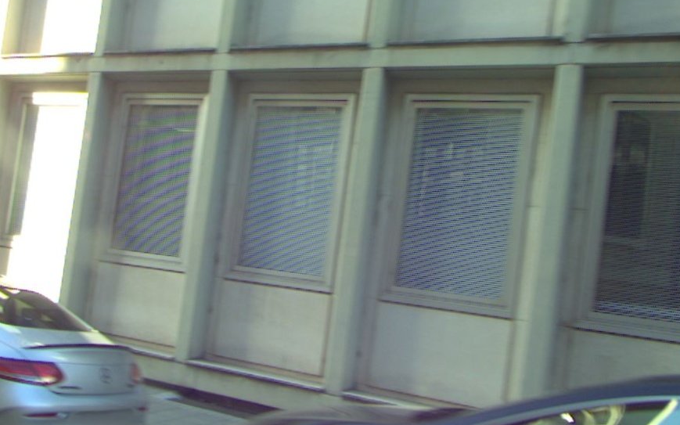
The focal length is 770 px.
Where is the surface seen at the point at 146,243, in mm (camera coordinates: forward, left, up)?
(9892, 2532, -390)

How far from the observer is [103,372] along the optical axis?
5.15 meters

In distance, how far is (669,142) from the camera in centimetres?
971

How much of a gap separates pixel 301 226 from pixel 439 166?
1.70 metres

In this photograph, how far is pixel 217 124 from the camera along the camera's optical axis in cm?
937

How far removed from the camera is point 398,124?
8.99m

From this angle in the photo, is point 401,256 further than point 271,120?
No

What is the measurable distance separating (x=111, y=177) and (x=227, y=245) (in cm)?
203

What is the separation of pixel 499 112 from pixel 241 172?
3.03 metres

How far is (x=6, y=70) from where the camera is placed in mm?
10723

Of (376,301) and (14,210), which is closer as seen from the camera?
(376,301)

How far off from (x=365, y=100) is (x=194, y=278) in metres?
2.83

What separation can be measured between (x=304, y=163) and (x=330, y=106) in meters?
0.72

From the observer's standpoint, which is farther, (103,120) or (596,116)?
(103,120)

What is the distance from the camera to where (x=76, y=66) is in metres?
10.3

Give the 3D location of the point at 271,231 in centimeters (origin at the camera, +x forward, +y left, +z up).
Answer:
(937, 83, -22)

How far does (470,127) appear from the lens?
8.80 m

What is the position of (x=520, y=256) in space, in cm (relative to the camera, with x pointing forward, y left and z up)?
(834, -179, -44)

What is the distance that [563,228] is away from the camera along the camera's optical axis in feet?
26.0

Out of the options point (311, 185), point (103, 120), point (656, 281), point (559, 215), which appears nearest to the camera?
point (559, 215)

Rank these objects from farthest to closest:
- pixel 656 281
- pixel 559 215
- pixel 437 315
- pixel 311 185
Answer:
pixel 656 281
pixel 311 185
pixel 437 315
pixel 559 215

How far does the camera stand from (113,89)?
10313 mm

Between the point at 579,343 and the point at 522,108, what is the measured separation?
93.2 inches
